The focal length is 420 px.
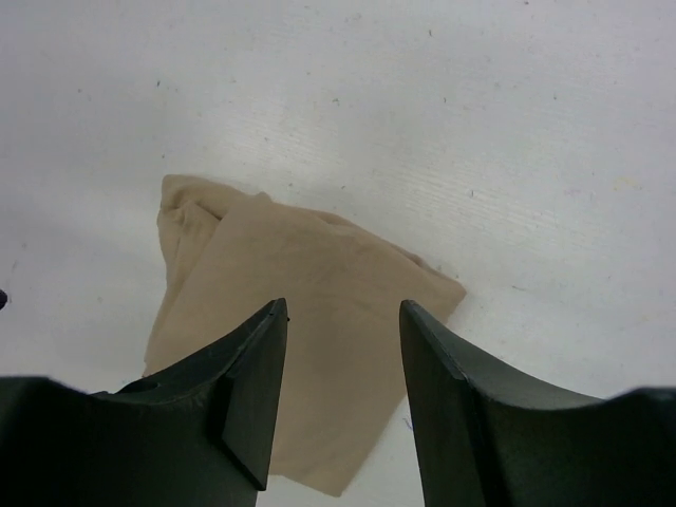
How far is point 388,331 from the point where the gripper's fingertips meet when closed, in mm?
158

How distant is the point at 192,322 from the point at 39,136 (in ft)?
0.777

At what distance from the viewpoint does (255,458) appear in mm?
99

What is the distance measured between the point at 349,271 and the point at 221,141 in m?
0.166

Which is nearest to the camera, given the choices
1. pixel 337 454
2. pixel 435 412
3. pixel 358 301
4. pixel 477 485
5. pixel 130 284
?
pixel 477 485

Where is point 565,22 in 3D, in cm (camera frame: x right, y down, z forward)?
(16.5, -17.8, 30.8)

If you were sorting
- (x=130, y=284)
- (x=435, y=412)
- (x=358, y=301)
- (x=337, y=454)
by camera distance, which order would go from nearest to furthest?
(x=435, y=412) < (x=358, y=301) < (x=337, y=454) < (x=130, y=284)

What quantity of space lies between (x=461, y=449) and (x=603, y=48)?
0.347m

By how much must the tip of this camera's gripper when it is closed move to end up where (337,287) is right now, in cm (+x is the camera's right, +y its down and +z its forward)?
(-0.5, 0.2, 14.8)

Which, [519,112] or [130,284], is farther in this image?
[130,284]

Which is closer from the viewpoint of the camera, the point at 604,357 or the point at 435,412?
the point at 435,412

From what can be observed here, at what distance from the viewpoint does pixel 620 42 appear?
0.996 ft

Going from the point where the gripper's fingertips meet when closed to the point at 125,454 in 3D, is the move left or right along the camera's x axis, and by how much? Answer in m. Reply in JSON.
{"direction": "left", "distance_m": 0.025}

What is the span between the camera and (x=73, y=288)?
38.2 centimetres

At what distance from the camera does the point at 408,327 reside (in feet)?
0.432

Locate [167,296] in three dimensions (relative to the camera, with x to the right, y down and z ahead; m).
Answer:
(-0.154, 0.031, 0.356)

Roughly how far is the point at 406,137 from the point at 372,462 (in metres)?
0.270

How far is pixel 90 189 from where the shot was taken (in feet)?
1.226

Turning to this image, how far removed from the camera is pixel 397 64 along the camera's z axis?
32.8cm

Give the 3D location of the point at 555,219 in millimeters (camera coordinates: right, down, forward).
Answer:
(160, -31, 317)

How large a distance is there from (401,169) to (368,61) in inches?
3.57

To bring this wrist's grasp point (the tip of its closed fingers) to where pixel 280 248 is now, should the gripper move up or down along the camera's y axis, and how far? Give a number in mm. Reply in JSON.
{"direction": "up", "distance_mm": 26}

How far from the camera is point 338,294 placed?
298 millimetres

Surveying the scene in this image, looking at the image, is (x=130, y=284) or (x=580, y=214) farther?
(x=130, y=284)

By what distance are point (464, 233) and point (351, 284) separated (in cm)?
10.3

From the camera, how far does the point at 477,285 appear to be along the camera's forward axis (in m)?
0.329

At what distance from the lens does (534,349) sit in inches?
12.79
